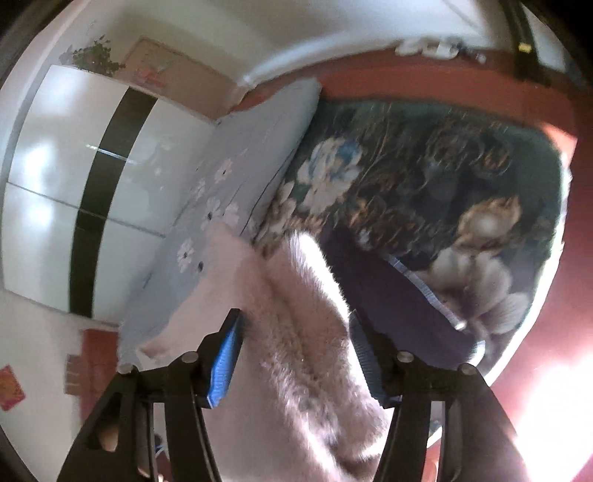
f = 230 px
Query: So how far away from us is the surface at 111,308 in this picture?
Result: Close to 1536 millimeters.
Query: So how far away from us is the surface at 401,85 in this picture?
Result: Close to 414 millimeters.
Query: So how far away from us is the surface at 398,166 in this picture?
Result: Close to 389 millimeters.
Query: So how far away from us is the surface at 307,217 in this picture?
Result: Close to 522 millimeters.
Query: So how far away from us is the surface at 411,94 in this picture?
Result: Close to 390 millimeters.
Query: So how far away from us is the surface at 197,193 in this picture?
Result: Close to 1107 millimeters.
